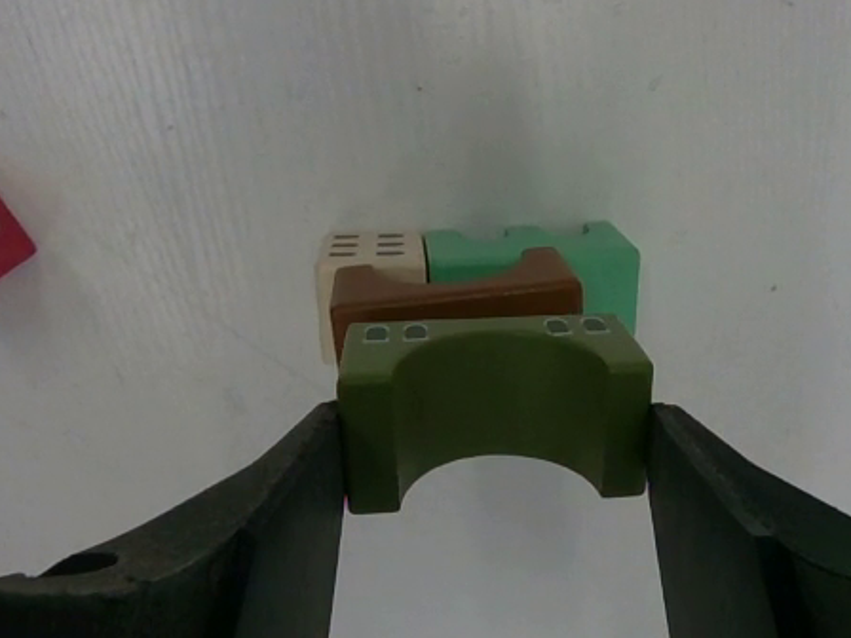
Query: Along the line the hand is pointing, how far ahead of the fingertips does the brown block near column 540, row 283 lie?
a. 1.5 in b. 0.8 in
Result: a
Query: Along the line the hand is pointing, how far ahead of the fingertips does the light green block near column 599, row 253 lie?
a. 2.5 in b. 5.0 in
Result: a
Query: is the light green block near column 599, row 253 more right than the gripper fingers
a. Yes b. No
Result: a
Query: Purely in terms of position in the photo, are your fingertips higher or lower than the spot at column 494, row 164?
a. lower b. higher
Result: a
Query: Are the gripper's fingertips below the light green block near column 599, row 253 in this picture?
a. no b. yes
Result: b
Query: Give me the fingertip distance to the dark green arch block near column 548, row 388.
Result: 0.3 in
